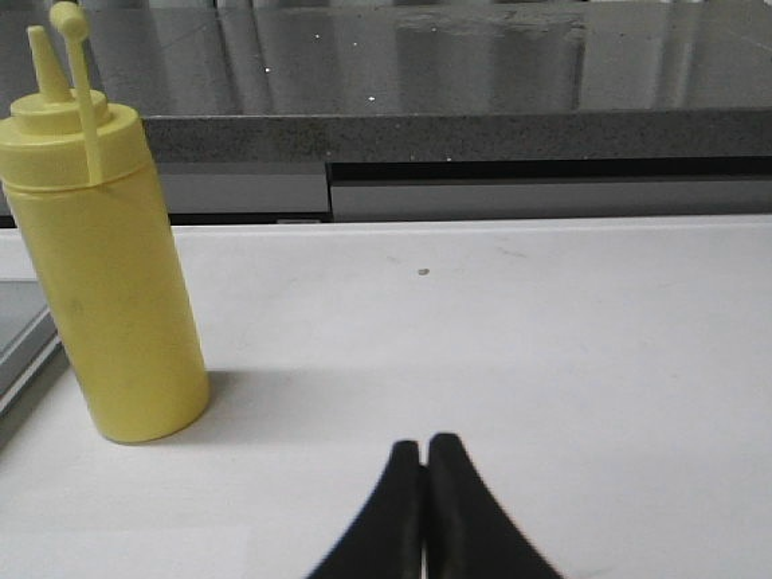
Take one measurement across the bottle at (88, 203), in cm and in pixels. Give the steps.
Physical span ≈ 19.8 cm
Endpoints: (29, 27), (166, 436)
Span in pixels = √((166 − 29)² + (436 − 27)²) = 431 px
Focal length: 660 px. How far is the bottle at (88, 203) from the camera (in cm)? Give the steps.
Distance from the camera = focal length × physical span / span in pixels = 660 × 19.8 / 431 = 30.3 cm
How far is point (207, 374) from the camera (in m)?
0.401
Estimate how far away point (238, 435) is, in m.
0.354
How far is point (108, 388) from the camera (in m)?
0.328
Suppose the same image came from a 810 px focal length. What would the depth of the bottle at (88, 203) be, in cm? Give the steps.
Distance from the camera = focal length × physical span / span in pixels = 810 × 19.8 / 431 = 37.2 cm
